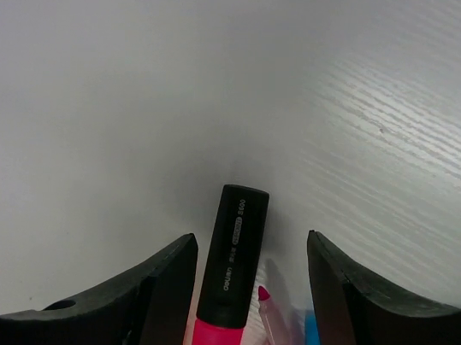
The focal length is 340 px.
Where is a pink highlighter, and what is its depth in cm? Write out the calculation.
Location: (236, 242)
Edges: (204, 279), (252, 289)
Size in the image = sqrt((252 - 204)^2 + (289 - 279)^2) = 49 px
True size ≈ 2.6 cm
Distance = focal length * true size / size in the image = 340 * 2.6 / 49 = 18.0 cm
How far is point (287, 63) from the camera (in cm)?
16.7
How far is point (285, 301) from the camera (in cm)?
18.9
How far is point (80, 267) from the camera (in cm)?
19.4
